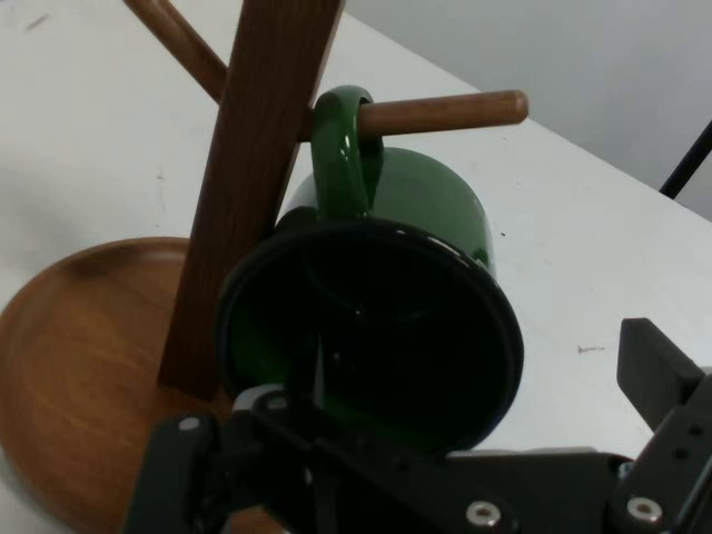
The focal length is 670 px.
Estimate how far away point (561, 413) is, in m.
0.353
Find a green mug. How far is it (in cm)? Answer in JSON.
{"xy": [372, 308], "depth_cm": 25.1}
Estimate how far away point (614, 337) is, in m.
0.423
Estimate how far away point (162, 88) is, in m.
0.454
